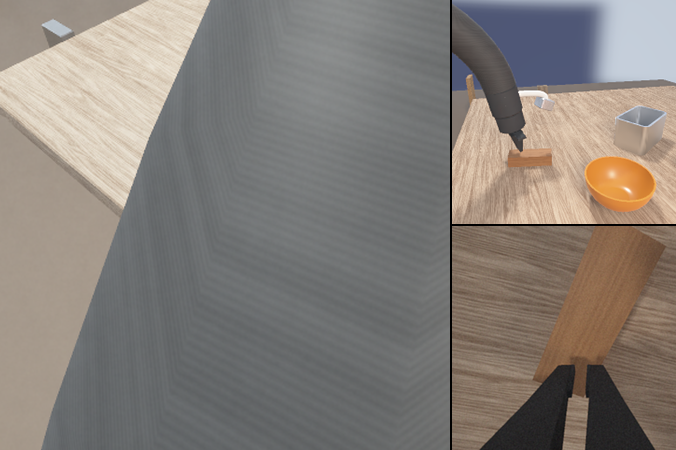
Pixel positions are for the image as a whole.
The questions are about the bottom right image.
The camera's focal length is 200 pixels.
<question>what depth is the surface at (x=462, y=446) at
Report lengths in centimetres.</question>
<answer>Looks like 19.8 cm.</answer>
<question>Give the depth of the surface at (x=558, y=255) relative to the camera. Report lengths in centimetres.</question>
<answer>About 12.2 cm.</answer>
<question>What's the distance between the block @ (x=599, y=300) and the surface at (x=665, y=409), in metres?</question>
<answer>Close to 0.122 m.</answer>
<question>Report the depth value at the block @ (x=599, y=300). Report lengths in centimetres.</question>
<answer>Maybe 10.3 cm.</answer>
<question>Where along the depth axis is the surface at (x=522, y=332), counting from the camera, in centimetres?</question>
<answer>About 14.5 cm.</answer>
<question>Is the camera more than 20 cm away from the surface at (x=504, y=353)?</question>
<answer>nope</answer>
